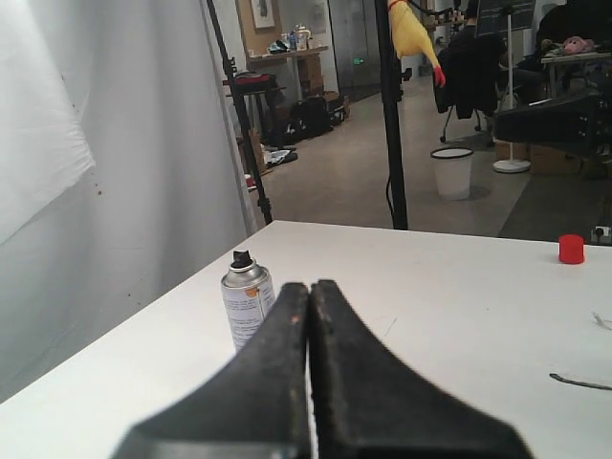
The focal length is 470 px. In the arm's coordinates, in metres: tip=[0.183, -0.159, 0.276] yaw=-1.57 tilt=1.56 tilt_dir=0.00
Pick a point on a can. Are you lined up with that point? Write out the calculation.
Can: at (247, 308)
Where the gripper would land if it went straight down: below the picture
Offset right in the picture ≈ -0.093 m
Offset up in the picture ≈ 0.355 m
Picture right, in the arm's axes = (cos(yaw), sin(yaw)) = (cos(-1.57), sin(-1.57)) = (0.001, -1.000)
Picture up, in the arm's axes = (-sin(yaw), cos(yaw)) = (1.000, 0.001)
Move = offset right × picture right + offset up × picture up = -0.093 × (0.001, -1.000) + 0.355 × (1.000, 0.001) = (0.355, 0.093) m
Target = tip + move = (0.183, -0.159) + (0.355, 0.093) = (0.538, -0.066) m
Distance to move = √(0.355² + 0.093²) = 0.367 m
Lined up (within 0.02 m)? 0.367 ≥ 0.02, so no
